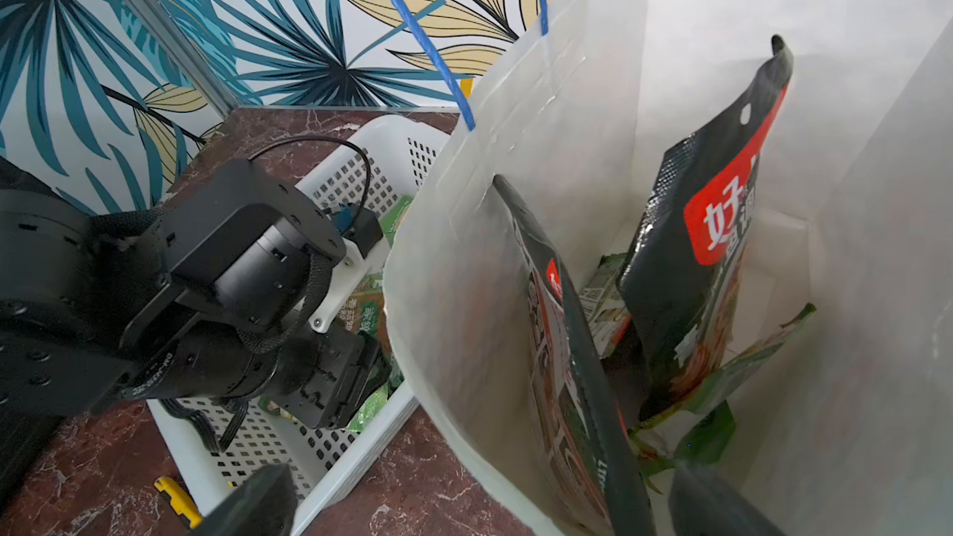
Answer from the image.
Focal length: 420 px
[request] which object is closer to the fingertips, the dark packet at 623,512 or the bag at 892,450? just the name please.
[reply] The dark packet.
[request] Answer right or left: where is the dark packet at 623,512 relative to the basket at 280,445 in the photo?
[reply] Right.
[request] Moving the gripper 6 inches ahead, are its fingertips carried past the basket at 280,445? Yes or no?
[reply] No.
